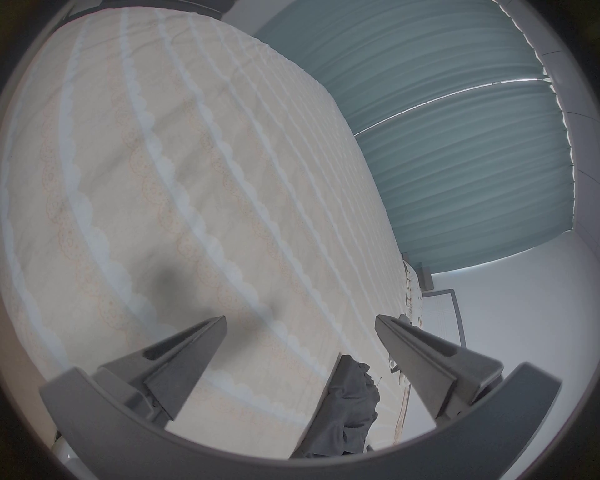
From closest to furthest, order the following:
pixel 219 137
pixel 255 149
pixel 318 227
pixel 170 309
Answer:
pixel 170 309 < pixel 219 137 < pixel 255 149 < pixel 318 227

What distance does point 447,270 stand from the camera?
1.460m

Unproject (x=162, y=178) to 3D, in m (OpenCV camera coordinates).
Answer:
(-0.116, -0.052, 0.108)

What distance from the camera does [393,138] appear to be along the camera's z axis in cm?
112.2

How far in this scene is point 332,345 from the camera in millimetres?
235

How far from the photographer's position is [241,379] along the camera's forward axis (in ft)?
0.384

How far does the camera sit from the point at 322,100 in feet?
2.083

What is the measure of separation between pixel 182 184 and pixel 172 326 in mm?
118

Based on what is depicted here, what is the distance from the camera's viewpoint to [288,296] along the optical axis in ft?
0.627

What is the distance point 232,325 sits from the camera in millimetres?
130

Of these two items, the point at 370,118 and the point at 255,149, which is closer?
the point at 255,149

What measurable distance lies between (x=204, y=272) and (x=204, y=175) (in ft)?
0.308

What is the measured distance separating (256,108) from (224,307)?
294mm

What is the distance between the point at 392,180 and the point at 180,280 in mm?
1632

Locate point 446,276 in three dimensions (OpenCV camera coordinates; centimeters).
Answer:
(163.1, 40.1, 140.3)

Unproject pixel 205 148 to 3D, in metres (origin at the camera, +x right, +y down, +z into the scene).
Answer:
(-0.100, -0.098, 0.144)

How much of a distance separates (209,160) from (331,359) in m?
0.323

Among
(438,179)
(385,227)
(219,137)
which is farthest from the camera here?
(438,179)

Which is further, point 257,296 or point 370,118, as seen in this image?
point 370,118

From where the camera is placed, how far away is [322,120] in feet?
1.634

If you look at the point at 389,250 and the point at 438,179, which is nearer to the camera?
the point at 389,250

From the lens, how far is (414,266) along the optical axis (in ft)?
5.396
